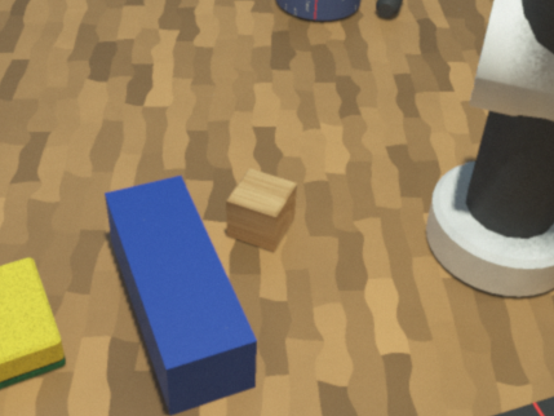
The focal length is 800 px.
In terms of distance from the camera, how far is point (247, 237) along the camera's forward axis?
542 millimetres

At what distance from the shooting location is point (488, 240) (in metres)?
0.51

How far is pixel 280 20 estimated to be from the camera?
2.475 feet

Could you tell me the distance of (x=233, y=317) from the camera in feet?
1.47

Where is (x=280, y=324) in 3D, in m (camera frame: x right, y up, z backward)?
(0.003, -0.072, -0.500)

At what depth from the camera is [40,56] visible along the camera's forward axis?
0.69m

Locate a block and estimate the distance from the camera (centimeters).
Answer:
(181,295), 45.7 centimeters

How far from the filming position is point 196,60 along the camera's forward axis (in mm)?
701

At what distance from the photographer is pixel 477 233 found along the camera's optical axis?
0.51m

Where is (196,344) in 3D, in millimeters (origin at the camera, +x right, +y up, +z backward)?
(-42, -72, -434)

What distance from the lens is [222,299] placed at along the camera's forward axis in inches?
17.96
